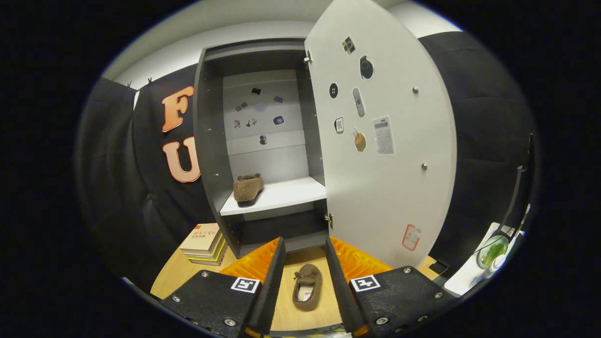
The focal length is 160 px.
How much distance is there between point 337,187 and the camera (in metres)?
0.388

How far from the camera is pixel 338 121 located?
1.070ft

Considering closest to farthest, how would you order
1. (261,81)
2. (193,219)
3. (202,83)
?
1. (202,83)
2. (261,81)
3. (193,219)

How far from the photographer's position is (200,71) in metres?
0.323

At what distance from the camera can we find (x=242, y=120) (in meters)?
0.659

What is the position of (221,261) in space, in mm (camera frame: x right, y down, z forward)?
(-346, 453, 520)

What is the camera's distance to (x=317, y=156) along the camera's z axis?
583 mm

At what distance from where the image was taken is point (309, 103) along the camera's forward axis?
1.835 feet

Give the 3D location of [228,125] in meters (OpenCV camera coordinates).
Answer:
(-0.322, -0.220, 0.645)

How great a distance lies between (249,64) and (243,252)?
840 mm

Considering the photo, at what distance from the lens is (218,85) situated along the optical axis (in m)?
0.536

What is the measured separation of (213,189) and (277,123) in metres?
0.432

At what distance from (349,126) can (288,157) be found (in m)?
0.447

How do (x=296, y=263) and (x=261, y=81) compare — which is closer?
(x=296, y=263)

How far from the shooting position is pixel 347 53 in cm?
22.1

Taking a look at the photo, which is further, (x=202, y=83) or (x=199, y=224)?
(x=199, y=224)

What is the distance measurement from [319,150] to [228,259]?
652mm

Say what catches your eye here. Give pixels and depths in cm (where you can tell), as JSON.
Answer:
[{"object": "wooden table", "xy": [176, 279]}, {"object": "brown slipper-style shoe", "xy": [307, 287], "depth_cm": 34.8}, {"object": "shoe cabinet", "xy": [262, 141], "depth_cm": 68.5}, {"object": "white shelf", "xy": [282, 195], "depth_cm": 51.7}]
